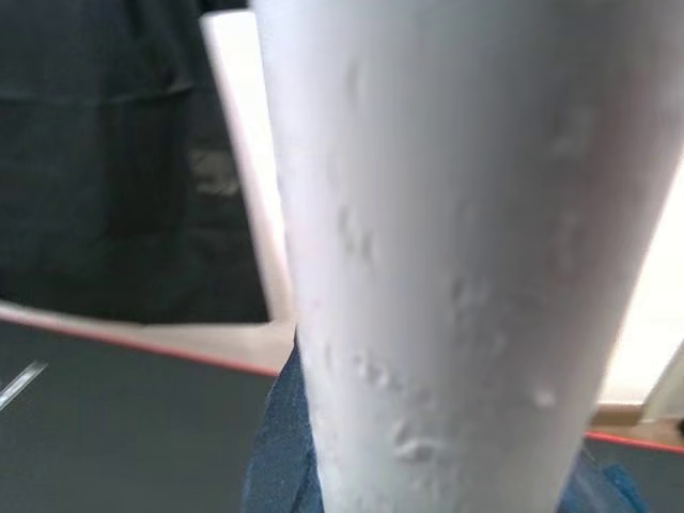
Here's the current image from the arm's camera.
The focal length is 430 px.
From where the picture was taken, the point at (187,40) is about 47.1 cm away.
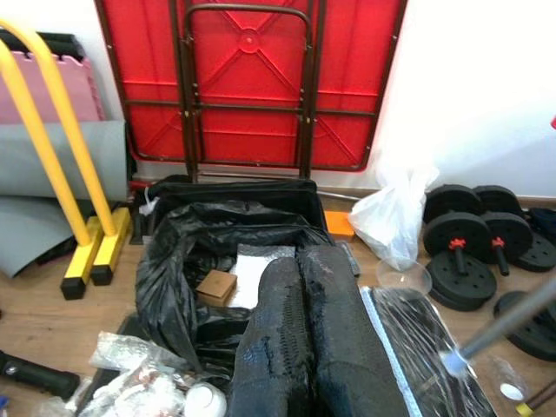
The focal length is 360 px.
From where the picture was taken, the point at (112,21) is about 99.9 cm away.
